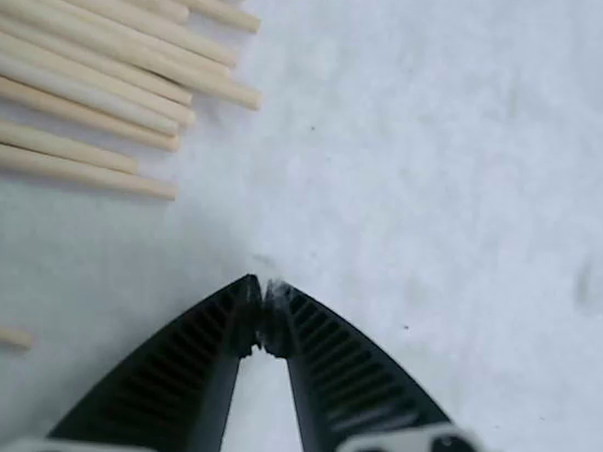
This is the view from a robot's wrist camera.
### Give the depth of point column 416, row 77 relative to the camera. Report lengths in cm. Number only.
15.8

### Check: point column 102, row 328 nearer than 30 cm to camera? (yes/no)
Yes

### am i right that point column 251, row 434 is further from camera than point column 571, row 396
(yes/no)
No

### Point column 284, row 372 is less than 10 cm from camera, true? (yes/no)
No

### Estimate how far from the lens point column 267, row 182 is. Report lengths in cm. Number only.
14.6

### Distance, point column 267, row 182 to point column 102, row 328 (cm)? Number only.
6.1

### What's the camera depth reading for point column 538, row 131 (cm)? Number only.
16.5

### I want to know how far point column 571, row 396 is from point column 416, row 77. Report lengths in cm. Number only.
11.4

